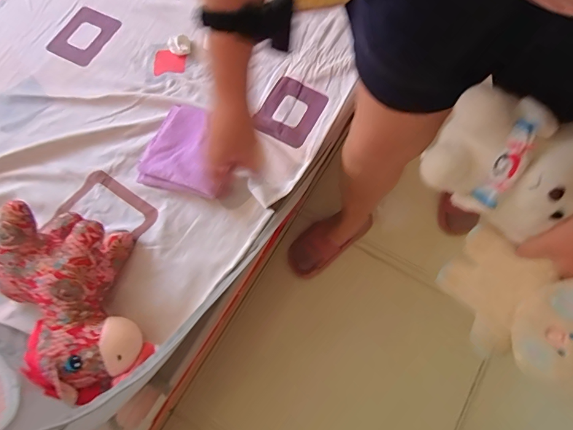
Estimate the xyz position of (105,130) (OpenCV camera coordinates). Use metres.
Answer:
(-0.371, -0.174, 0.781)

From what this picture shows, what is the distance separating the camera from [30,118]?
2.632 ft

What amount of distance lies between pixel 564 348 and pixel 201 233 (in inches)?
21.80

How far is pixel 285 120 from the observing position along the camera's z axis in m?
0.773

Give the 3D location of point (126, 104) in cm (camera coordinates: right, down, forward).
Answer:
(-33.9, -23.3, 80.2)

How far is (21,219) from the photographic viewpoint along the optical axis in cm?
58.0

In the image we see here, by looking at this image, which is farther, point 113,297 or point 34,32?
point 34,32

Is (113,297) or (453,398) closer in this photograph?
(113,297)

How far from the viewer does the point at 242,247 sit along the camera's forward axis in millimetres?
688

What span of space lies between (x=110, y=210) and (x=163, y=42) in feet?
1.340

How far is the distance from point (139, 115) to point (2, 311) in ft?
1.432

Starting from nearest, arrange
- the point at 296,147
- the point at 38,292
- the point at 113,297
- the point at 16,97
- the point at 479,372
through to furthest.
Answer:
the point at 38,292 < the point at 113,297 < the point at 296,147 < the point at 16,97 < the point at 479,372

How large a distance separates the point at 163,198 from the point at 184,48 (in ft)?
1.140

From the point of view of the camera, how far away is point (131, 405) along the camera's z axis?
0.610m

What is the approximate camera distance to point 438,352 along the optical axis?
37.89 inches

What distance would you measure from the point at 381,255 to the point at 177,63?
74.2 centimetres

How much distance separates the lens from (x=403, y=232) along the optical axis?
1.064m

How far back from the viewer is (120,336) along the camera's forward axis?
22.72 inches

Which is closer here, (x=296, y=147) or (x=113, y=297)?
(x=113, y=297)

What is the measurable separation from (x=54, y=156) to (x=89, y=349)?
0.411m

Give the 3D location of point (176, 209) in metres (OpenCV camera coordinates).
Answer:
(-0.208, -0.010, 0.718)

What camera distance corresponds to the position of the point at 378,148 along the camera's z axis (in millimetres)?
629

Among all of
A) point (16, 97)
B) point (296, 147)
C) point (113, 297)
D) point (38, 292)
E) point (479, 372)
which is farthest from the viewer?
point (479, 372)
